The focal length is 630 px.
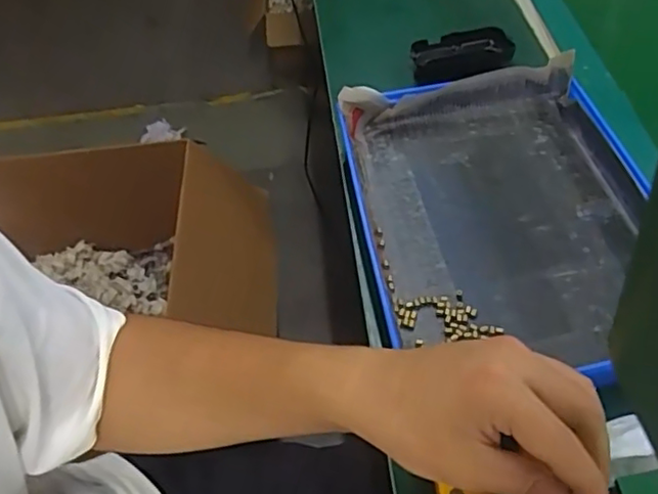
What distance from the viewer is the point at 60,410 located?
413 millimetres

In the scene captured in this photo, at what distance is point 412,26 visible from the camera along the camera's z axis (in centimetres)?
79.8

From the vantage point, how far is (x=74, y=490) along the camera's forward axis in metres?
0.517

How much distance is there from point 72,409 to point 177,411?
67mm

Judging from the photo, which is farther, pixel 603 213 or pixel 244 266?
pixel 244 266

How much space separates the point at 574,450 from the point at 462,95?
40.3 cm

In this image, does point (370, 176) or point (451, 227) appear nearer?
point (451, 227)

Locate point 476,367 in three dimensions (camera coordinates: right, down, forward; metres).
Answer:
(0.072, 0.058, 0.299)

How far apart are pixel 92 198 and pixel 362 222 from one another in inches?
39.72

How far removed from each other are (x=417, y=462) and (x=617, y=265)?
0.251 metres

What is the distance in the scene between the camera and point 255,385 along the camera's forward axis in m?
0.365

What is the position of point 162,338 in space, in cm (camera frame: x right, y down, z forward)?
(-10.8, 5.9, 43.9)

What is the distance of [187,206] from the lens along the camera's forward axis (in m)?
1.309

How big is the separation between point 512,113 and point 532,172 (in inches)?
3.43

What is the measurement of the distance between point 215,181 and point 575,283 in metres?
0.942

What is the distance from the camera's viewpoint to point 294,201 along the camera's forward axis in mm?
1602

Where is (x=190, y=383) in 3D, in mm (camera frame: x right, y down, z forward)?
(-78, 79, 385)

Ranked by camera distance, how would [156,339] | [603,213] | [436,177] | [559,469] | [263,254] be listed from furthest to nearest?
[263,254] → [436,177] → [603,213] → [156,339] → [559,469]

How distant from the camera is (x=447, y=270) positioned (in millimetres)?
488

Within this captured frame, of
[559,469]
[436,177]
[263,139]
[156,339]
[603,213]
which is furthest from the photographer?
[263,139]

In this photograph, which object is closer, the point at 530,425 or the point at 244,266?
the point at 530,425

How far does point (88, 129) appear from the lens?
78.03 inches

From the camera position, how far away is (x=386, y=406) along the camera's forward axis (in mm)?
320
